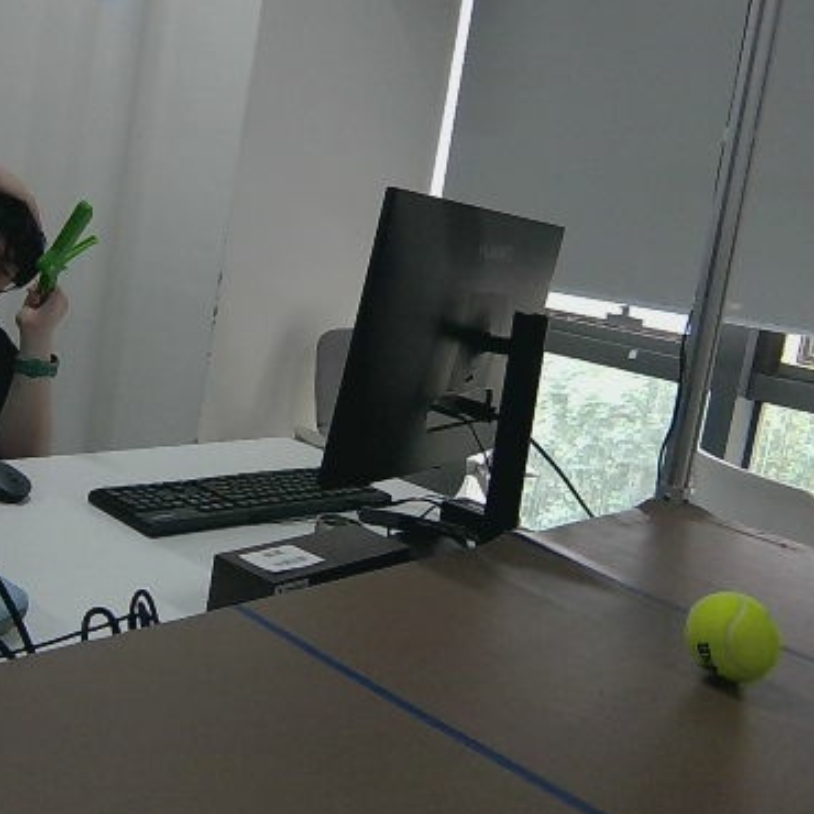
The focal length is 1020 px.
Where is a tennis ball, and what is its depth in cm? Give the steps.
Pixel: (735, 643)
Endpoints: (732, 592), (732, 680)
Span in pixels = 680 - 592 = 88 px
Real span ~ 6.5 cm
Depth = focal length * real span / span in pixels = 1020 * 6.5 / 88 = 75.3 cm
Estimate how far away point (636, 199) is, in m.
2.682
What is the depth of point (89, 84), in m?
2.699
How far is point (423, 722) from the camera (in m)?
0.655
